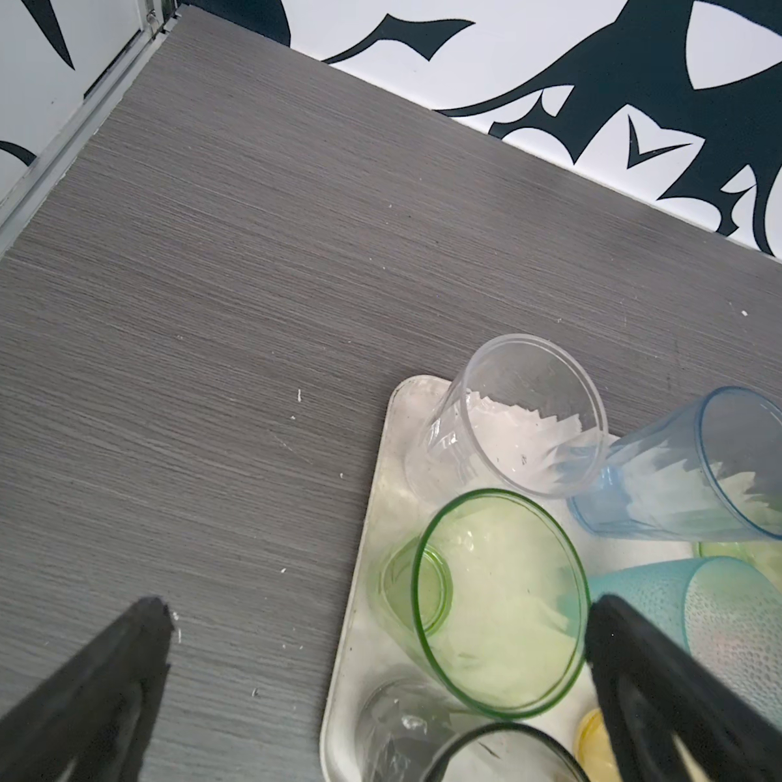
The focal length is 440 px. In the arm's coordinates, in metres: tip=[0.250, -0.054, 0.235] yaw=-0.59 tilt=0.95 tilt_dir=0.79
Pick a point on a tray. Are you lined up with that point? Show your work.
Tray: at (369, 661)
Going straight down, the gripper lands at: (286, 613)
Offset right in the image ≈ 0.055 m
Offset up in the image ≈ -0.026 m
Image right, in the arm's axes = (cos(yaw), sin(yaw)) = (cos(-0.59), sin(-0.59)) = (0.831, -0.556)
Image up, in the arm's axes = (-sin(yaw), cos(yaw)) = (0.556, 0.831)
Move = offset right · image right + offset up · image up = 0.055 · (0.831, -0.556) + (-0.026) · (0.556, 0.831) = (0.031, -0.052) m
Goal = tip + move = (0.250, -0.054) + (0.031, -0.052) = (0.281, -0.106) m
Length of the move = √(0.031² + (-0.052)²) = 0.061 m
Lined up (within 0.02 m)? 0.061 ≥ 0.02, so no
